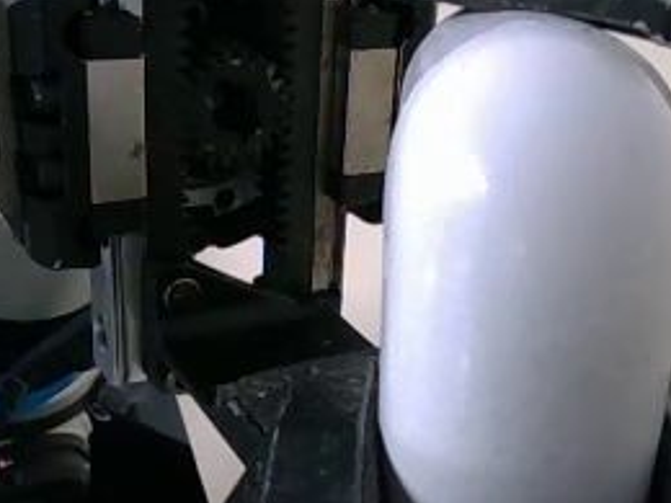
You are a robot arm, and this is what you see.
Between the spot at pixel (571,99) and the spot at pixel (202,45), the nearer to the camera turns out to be the spot at pixel (571,99).
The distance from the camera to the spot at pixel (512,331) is 67 millimeters.
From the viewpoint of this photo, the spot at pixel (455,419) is 69 millimeters away.
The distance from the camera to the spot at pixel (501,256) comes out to 66 millimeters.
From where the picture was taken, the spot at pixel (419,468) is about 71 millimeters away.
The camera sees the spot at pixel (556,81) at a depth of 68 millimeters.
